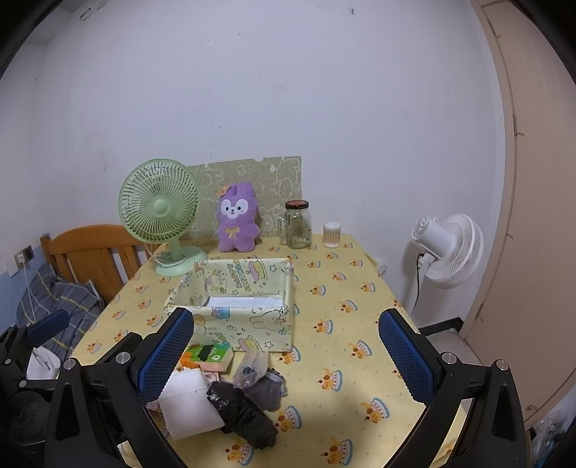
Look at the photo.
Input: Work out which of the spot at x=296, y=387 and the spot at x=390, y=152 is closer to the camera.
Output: the spot at x=296, y=387
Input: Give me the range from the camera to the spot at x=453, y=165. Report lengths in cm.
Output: 70.2 centimetres
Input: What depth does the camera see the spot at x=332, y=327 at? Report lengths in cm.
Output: 37.7 centimetres
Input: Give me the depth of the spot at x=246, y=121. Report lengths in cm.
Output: 63.5 centimetres
